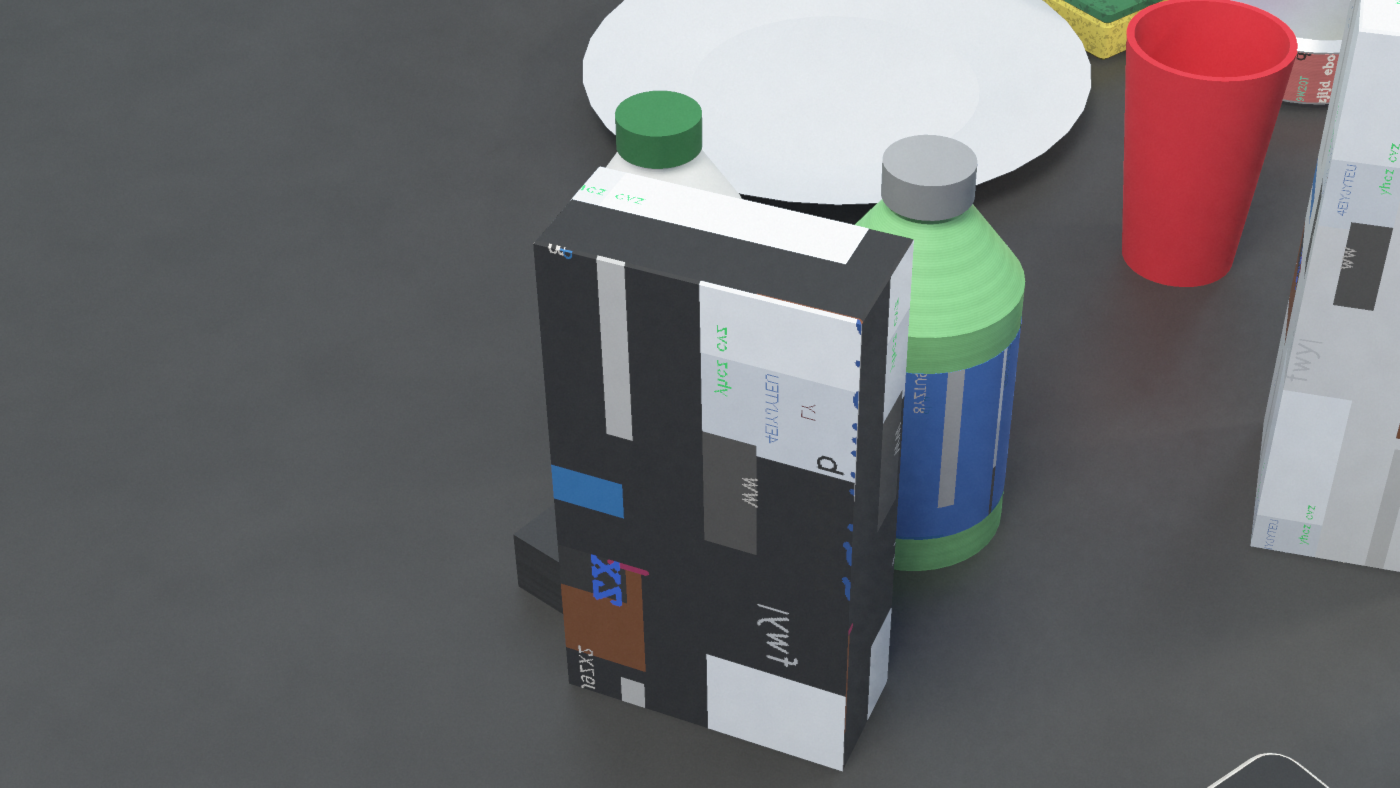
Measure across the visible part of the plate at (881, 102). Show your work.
Physical span ≈ 22.3 cm
Endpoints: (590, 102), (1085, 102)
Apparent span = 1085 − 590 = 495 px
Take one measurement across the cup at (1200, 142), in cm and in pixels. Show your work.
Physical span ≈ 5.5 cm
Endpoints: (1124, 141), (1268, 144)
Apparent span = √((1268 − 1124)² + (144 − 141)²) = 144 px
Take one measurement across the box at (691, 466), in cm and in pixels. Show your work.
Physical span ≈ 10.4 cm
Endpoints: (551, 458), (898, 479)
Apparent span = √((898 − 551)² + (479 − 458)²) = 348 px
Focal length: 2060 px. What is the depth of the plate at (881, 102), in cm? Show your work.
Depth = focal length × physical span ÷ apparent span = 2060 × 22.3 ÷ 495 = 92.8 cm
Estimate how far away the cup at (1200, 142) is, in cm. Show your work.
Depth = focal length × physical span ÷ apparent span = 2060 × 5.5 ÷ 144 = 78.7 cm
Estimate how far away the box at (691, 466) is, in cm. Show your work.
Depth = focal length × physical span ÷ apparent span = 2060 × 10.4 ÷ 348 = 61.6 cm
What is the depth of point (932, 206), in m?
0.65
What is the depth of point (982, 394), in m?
0.68
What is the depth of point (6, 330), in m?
0.84
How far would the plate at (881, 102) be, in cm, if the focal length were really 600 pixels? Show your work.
Depth = focal length × physical span ÷ apparent span = 600 × 22.3 ÷ 495 = 27.0 cm
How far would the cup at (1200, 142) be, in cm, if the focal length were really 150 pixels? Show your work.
Depth = focal length × physical span ÷ apparent span = 150 × 5.5 ÷ 144 = 5.7 cm
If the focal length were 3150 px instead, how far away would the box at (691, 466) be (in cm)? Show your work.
Depth = focal length × physical span ÷ apparent span = 3150 × 10.4 ÷ 348 = 94.1 cm
